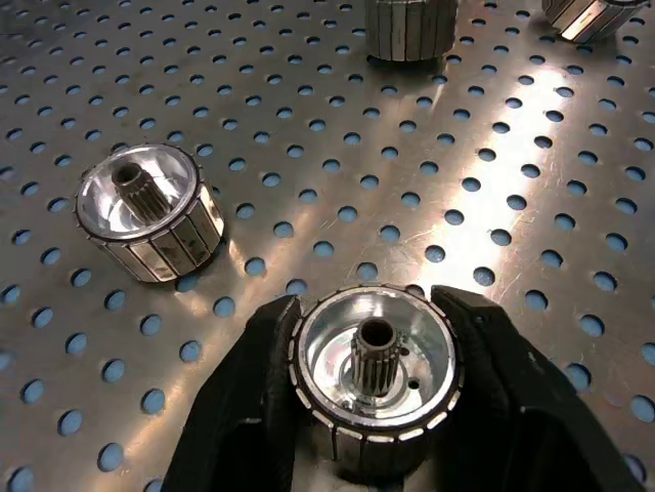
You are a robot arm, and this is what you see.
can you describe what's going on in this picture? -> a black two-fingered gripper is around a shiny metal cylindrical part at the bottom of the view. another similar part sits off to the left, and two more metal parts are partly cut off at the top. they're all on a metal sheet full of holes.
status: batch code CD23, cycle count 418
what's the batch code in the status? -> the batch code is CD23.
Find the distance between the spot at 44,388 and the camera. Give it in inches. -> 4.4 inches
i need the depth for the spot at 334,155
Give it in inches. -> 5.9 inches
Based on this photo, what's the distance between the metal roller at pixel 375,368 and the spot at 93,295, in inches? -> 3.8 inches
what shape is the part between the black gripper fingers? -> it's a round, cup-like cylinder with a hollow post in the middle.
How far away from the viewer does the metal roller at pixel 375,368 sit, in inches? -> 3.1 inches
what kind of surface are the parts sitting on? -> they're on a shiny metal sheet with rows of round holes punched through it.
